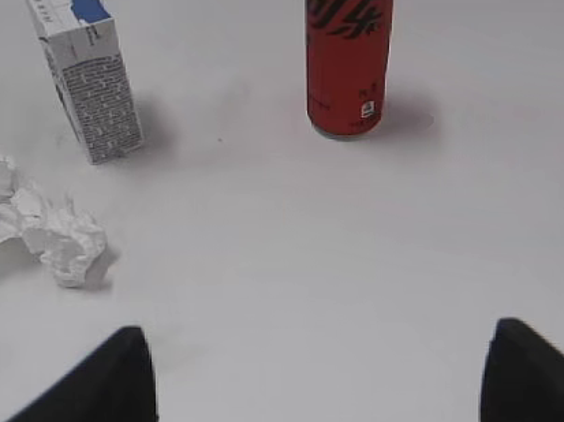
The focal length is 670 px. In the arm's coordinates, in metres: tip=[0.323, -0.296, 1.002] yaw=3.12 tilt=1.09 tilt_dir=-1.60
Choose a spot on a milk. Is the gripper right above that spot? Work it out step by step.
Milk: pixel (85, 64)
Where the gripper would land: below the image
Error right in the image ≈ -0.133 m
Error up in the image ≈ 0.279 m
Image right, in the arm's axes = (cos(yaw), sin(yaw)) = (cos(3.12), sin(3.12)) = (-1.000, 0.022)
Image up, in the arm's axes = (-sin(yaw), cos(yaw)) = (-0.022, -1.000)
Move = error right · image right + error up · image up = -0.133 · (-1.000, 0.022) + 0.279 · (-0.022, -1.000) = (0.127, -0.282) m
Target = tip + move = (0.323, -0.296) + (0.127, -0.282) = (0.450, -0.578) m
Length of the move = √(0.127² + (-0.282)²) = 0.309 m
Lined up (within 0.02 m)? 0.309 ≥ 0.02, so no
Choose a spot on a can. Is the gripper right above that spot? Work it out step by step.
Can: pixel (351, 34)
Where the gripper would land: below the image
Error right in the image ≈ 0.027 m
Error up in the image ≈ 0.296 m
Image right, in the arm's axes = (cos(yaw), sin(yaw)) = (cos(3.12), sin(3.12)) = (-1.000, 0.022)
Image up, in the arm's axes = (-sin(yaw), cos(yaw)) = (-0.022, -1.000)
Move = error right · image right + error up · image up = 0.027 · (-1.000, 0.022) + 0.296 · (-0.022, -1.000) = (-0.034, -0.295) m
Target = tip + move = (0.323, -0.296) + (-0.034, -0.295) = (0.289, -0.591) m
Length of the move = √((-0.034)² + (-0.295)²) = 0.297 m
Lined up (within 0.02 m)? 0.297 ≥ 0.02, so no
